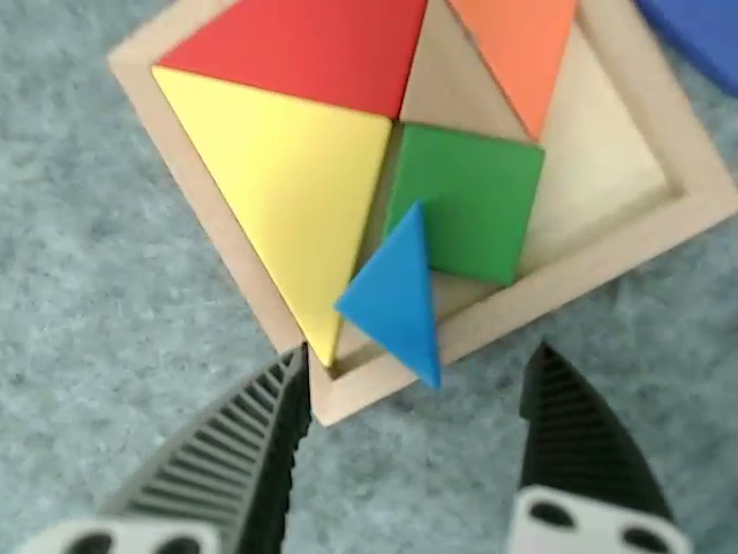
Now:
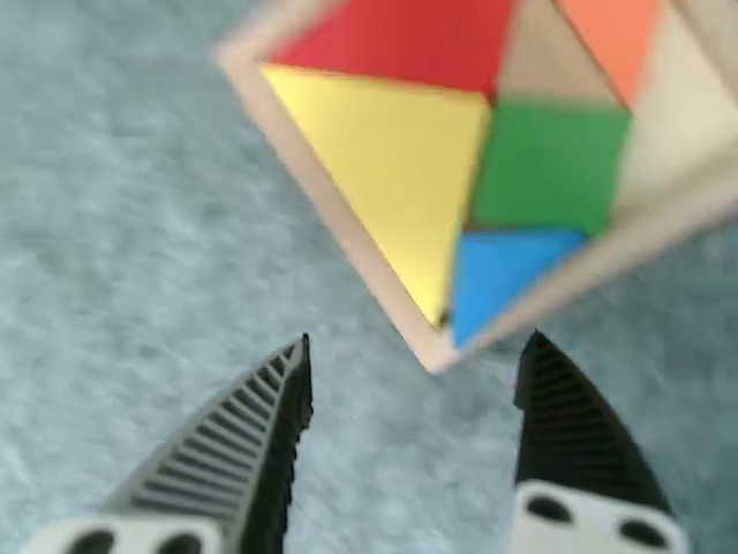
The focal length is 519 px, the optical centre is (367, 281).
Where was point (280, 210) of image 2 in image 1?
[175, 234]
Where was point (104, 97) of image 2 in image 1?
out of view
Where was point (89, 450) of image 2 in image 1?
out of view
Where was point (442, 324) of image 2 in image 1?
[343, 374]
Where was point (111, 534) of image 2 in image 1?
on the gripper
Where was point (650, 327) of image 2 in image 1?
hidden
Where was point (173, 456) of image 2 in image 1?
on the gripper
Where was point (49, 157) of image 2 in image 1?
out of view
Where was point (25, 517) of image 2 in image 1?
out of view
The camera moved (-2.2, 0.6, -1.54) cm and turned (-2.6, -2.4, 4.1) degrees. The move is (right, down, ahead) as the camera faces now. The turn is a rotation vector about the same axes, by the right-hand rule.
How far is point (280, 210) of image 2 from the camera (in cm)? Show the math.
Same point in image 1: (175, 234)
Lens distortion: small
Corrected for the turn = (175, 234) rotated by (2.6, 2.4, -4.1) degrees = (195, 224)
Disparity in x = 195 - 280 = -85 px
Pixels from centre = 195 - 367 = -172 px
Depth = (focal length * move right - pixels from centre * move ahead) / disparity = (519 * (-2.2) - (-172) * (-1.54)) / (-85) = (-1141.8 - 264.88) / (-85) = -1406.68 / (-85) = 16.5 cm
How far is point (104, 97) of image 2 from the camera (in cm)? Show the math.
Same point in image 1: out of view, so can't triangulate
Depth by eye ≈ 17.2 cm
